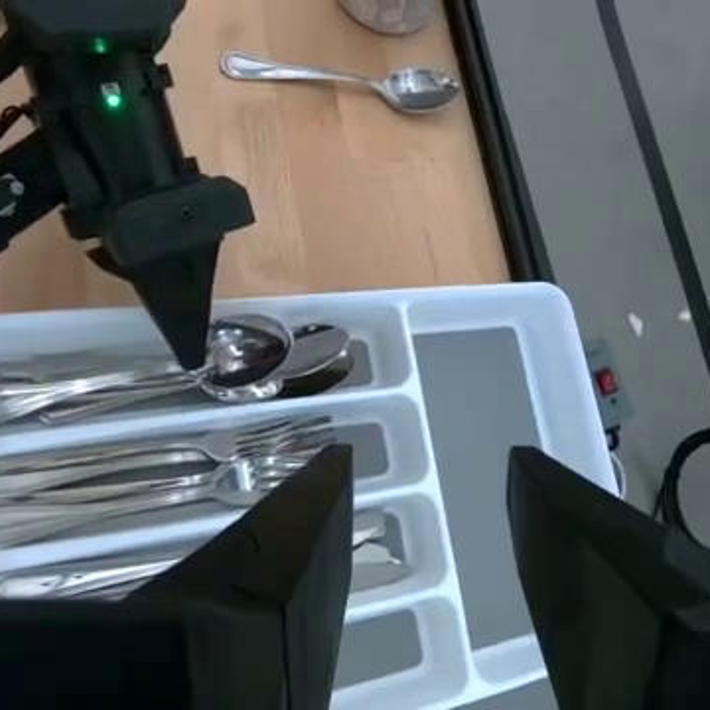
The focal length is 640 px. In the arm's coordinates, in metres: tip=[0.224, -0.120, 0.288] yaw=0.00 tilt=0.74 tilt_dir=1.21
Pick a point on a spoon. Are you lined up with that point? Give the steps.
Spoon: pixel (257, 355)
Going straight down, the gripper lands at: (237, 540)
Error right in the image ≈ 0.000 m
Error up in the image ≈ 0.105 m
Image right, in the arm's axes = (cos(yaw), sin(yaw)) = (cos(0.00), sin(0.00)) = (1.000, 0.000)
Image up, in the arm's axes = (-sin(yaw), cos(yaw)) = (0.000, 1.000)
Move = error right * image right + error up * image up = 0.000 * (1.000, 0.000) + 0.105 * (0.000, 1.000) = (0.000, 0.105) m
Goal = tip + move = (0.224, -0.120) + (0.000, 0.105) = (0.224, -0.015) m
Length of the move = sqrt(0.000^2 + 0.105^2) = 0.105 m
Lined up (within 0.02 m)? 0.105 >= 0.02, so no
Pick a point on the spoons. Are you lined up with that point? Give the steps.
Spoons: pixel (77, 391)
Going straight down, the gripper lands at: (237, 540)
Error right in the image ≈ -0.097 m
Error up in the image ≈ 0.078 m
Image right, in the arm's axes = (cos(yaw), sin(yaw)) = (cos(0.00), sin(0.00)) = (1.000, 0.000)
Image up, in the arm's axes = (-sin(yaw), cos(yaw)) = (0.000, 1.000)
Move = error right * image right + error up * image up = -0.097 * (1.000, 0.000) + 0.078 * (0.000, 1.000) = (-0.097, 0.078) m
Goal = tip + move = (0.224, -0.120) + (-0.097, 0.078) = (0.127, -0.042) m
Length of the move = sqrt((-0.097)^2 + 0.078^2) = 0.124 m
Lined up (within 0.02 m)? 0.124 >= 0.02, so no
